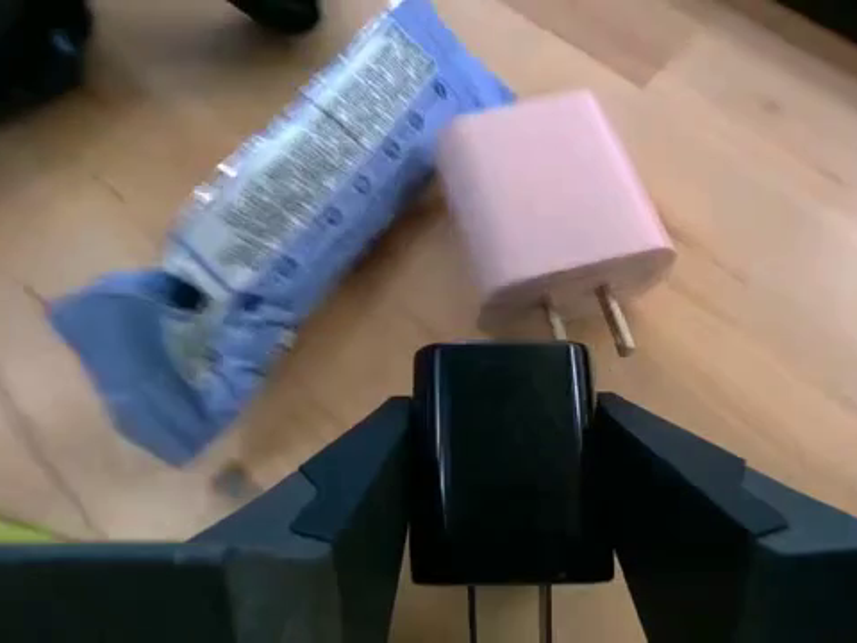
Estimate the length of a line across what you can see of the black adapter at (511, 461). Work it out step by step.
Physical span ≈ 3.6 cm
Opposite edges: (511, 343), (511, 583)
Span in pixels = 583 - 343 = 240 px
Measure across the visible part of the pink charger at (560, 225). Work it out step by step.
Physical span ≈ 4.9 cm
Opposite edges: (526, 100), (585, 315)
Span in pixels = √((585 - 526)² + (315 - 100)²) = 223 px
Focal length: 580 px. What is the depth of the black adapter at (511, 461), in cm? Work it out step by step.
Depth = focal length · physical span / span in pixels = 580 · 3.6 / 240 = 8.7 cm
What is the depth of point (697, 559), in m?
0.069
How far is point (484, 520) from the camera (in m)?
0.087
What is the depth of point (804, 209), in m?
0.149
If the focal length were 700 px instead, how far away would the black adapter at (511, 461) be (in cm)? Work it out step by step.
Depth = focal length · physical span / span in pixels = 700 · 3.6 / 240 = 10.5 cm
